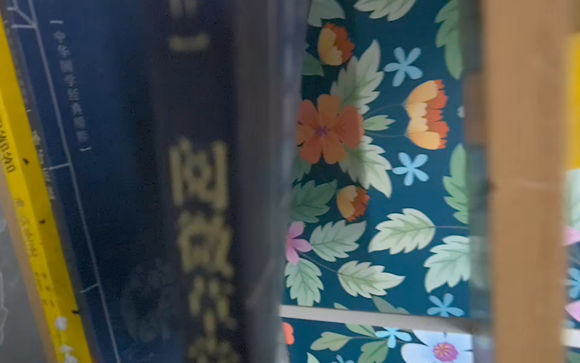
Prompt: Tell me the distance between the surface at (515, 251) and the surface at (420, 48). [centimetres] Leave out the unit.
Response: 32.8

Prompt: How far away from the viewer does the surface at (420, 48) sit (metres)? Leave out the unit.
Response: 0.369

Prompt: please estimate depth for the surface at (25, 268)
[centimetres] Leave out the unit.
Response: 13.8

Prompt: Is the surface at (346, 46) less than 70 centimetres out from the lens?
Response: Yes

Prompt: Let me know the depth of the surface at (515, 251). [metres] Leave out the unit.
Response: 0.075

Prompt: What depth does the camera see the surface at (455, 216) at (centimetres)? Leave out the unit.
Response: 40.2

